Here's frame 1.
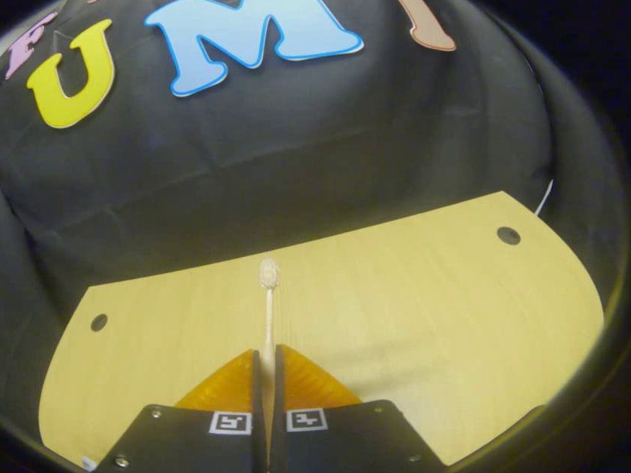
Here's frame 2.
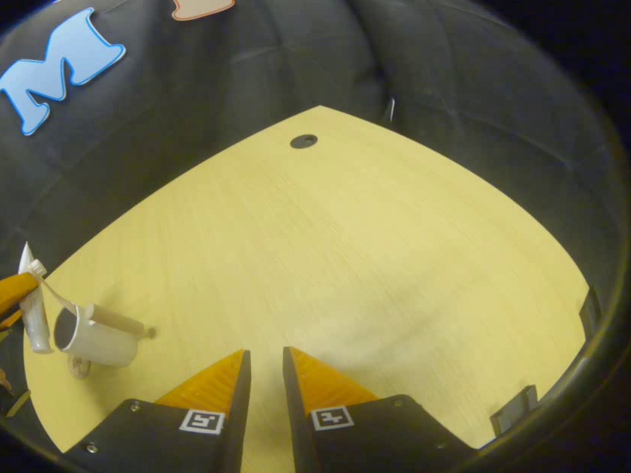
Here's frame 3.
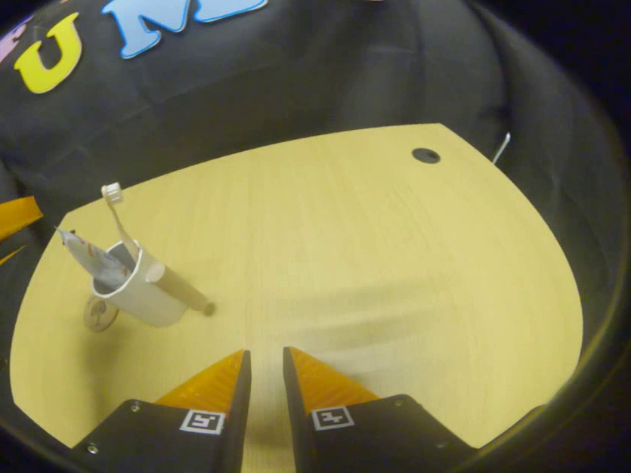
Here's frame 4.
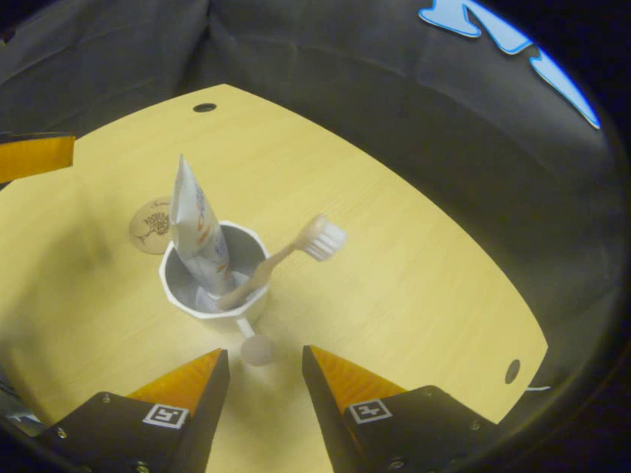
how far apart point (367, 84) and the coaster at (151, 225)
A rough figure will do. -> 531 millimetres
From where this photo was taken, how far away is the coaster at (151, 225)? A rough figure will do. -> 280 millimetres
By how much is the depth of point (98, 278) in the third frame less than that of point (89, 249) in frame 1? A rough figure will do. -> 334 millimetres
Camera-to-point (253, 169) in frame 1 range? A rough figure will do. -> 454 millimetres
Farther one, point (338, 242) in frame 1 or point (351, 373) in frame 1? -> point (338, 242) in frame 1
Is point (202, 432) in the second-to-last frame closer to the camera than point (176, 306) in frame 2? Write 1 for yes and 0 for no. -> 1
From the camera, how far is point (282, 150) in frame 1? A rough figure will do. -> 439 millimetres
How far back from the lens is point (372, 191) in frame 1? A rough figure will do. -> 512 millimetres
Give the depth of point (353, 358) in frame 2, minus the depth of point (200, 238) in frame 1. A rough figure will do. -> -325 millimetres
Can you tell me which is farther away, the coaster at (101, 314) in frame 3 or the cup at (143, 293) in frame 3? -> the coaster
